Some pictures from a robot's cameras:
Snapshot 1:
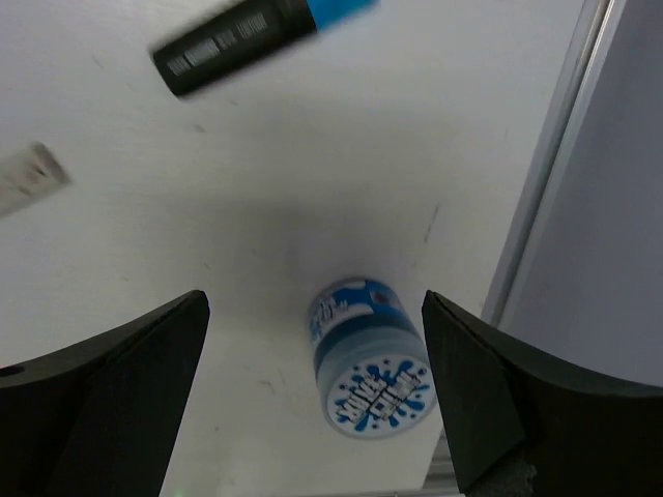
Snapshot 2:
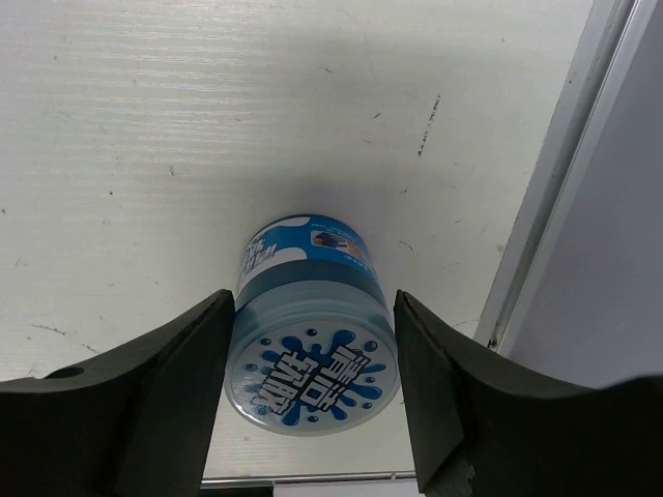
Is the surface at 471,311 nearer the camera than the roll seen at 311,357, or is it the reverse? The roll seen at 311,357.
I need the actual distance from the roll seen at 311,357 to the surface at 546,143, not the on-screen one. ~13.7cm.
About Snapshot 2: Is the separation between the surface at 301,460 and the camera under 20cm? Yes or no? No.
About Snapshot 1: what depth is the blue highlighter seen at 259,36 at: ~17.7cm.
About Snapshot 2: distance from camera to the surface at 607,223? ~19.6cm.
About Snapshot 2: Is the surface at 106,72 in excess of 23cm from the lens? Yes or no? No.
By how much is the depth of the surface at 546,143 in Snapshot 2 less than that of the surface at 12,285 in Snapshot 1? 4.7cm.
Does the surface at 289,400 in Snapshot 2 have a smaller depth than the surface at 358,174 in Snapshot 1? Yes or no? Yes.
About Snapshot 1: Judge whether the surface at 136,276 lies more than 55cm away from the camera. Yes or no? No.
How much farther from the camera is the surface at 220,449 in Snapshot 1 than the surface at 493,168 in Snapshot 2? 12.5cm.
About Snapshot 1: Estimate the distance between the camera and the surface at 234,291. ~24.7cm.
